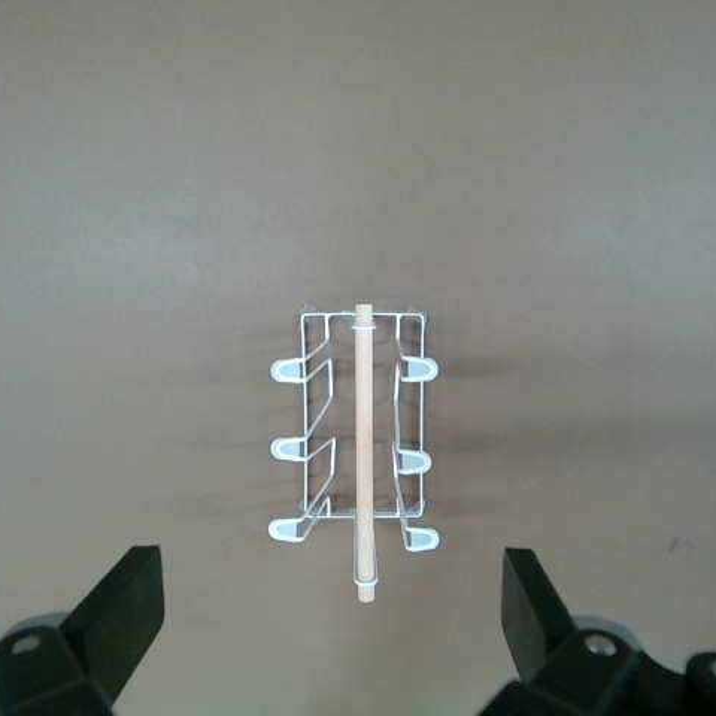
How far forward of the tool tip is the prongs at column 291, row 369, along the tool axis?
It's 32.0cm.
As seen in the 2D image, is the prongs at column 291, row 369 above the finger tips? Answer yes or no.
Yes.
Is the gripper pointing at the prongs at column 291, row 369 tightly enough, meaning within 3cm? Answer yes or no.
no
